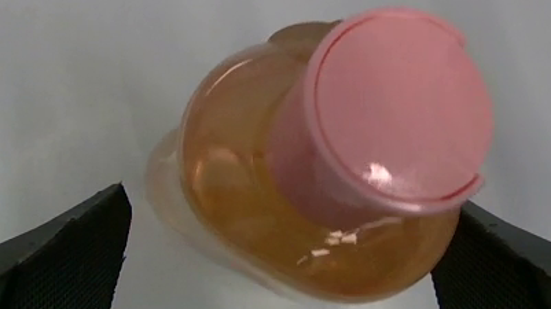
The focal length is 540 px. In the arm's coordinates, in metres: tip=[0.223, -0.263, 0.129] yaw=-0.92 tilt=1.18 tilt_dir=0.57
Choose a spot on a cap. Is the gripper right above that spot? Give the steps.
Cap: pixel (379, 132)
Going straight down, the gripper lands at: (272, 196)
Gap right in the picture ~ 0.004 m
Gap up in the picture ~ -0.003 m
Picture right, in the arm's axes = (cos(yaw), sin(yaw)) = (cos(-0.92), sin(-0.92)) = (0.606, -0.796)
Picture up, in the arm's axes = (-sin(yaw), cos(yaw)) = (0.796, 0.606)
Move = gap right * picture right + gap up * picture up = 0.004 * (0.606, -0.796) + (-0.003) * (0.796, 0.606) = (0.000, -0.005) m
New position = tip + move = (0.223, -0.263) + (0.000, -0.005) = (0.223, -0.268) m
Length of the move = sqrt(0.000**2 + (-0.005)**2) = 0.005 m
Lined up (within 0.02 m)? 0.005 < 0.02, so yes
